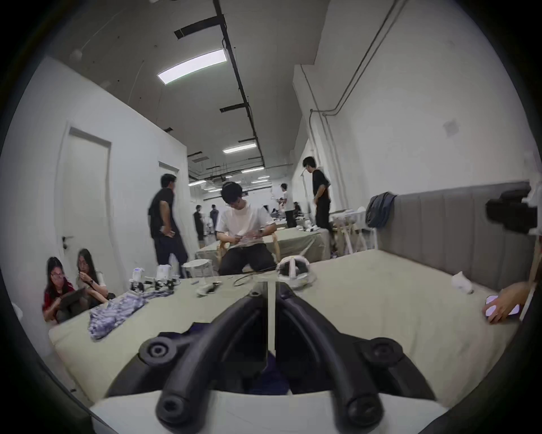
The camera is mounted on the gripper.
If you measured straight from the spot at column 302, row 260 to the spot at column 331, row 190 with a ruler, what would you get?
About 11 feet apart.
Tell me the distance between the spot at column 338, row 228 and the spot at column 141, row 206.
My estimate is 11 feet.
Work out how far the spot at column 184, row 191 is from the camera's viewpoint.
It's roughly 12 feet from the lens.
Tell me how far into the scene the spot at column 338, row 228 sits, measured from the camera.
Its depth is about 8 feet.
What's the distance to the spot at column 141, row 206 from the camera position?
I'd say 7 feet.
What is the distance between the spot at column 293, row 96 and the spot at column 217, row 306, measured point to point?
The distance is about 22 feet.
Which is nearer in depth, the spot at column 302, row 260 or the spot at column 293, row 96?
The spot at column 302, row 260 is closer to the camera.
